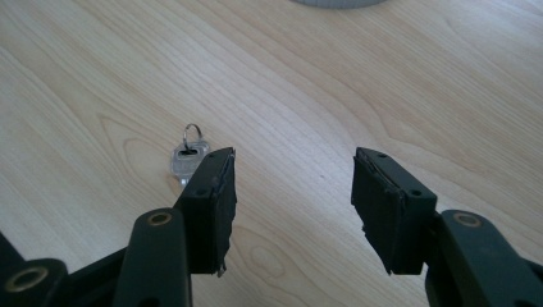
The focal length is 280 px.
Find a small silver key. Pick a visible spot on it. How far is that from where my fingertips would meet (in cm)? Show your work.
Where the fingertips would meet: at (293, 169), depth ≈ 11.2 cm
Small silver key: at (188, 154), depth ≈ 19.4 cm
Ahead = object depth - fingertip depth = 19.4 - 11.2 = 8.2 cm
Right of the fingertips ≈ -6.6 cm
Down from the fingertips ≈ -0.6 cm
Distance = √(ahead² + right² + down²) = √(8.2² + (-6.6)² + (-0.6)²) = 10.5 cm
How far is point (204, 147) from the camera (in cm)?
19.6
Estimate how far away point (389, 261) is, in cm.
7.5
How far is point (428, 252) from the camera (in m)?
0.071
